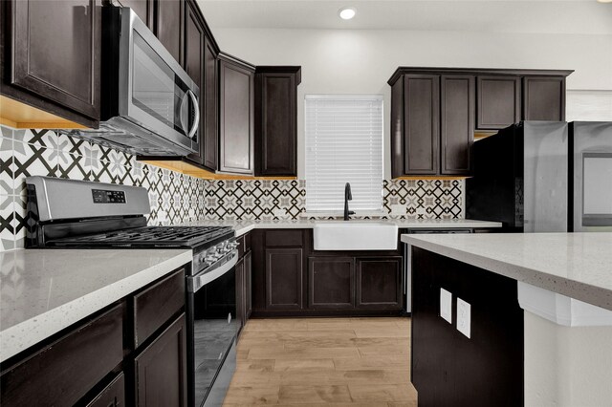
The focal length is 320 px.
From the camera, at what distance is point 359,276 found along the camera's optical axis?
9.53 ft

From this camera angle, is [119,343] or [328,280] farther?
[328,280]

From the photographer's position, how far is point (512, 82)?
3.14 meters

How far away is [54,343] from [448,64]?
13.1ft

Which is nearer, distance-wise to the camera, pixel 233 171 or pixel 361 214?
pixel 233 171

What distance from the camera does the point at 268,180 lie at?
11.3ft

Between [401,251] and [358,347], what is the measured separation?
974mm

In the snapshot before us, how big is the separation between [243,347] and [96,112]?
6.00 feet

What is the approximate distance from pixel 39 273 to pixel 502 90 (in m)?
3.70

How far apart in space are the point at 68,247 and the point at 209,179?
2256 mm

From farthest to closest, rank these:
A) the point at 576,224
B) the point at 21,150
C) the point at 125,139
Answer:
1. the point at 576,224
2. the point at 125,139
3. the point at 21,150

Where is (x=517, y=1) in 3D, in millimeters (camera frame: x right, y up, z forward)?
(1964, 1875, 3004)

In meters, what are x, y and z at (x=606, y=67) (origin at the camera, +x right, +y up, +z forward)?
(3.32, 1.50, 3.57)

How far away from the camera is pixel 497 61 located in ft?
11.7

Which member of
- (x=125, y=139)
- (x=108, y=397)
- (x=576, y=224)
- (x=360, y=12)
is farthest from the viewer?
(x=360, y=12)

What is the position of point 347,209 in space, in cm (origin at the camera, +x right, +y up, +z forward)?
(42, -6, 325)

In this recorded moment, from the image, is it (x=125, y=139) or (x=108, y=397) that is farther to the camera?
(x=125, y=139)

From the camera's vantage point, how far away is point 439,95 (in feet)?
10.2

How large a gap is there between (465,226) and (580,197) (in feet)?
3.07

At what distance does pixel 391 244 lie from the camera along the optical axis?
9.32 ft

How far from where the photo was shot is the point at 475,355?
103 centimetres

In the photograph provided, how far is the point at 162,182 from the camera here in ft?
7.76

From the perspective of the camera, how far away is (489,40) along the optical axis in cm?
354
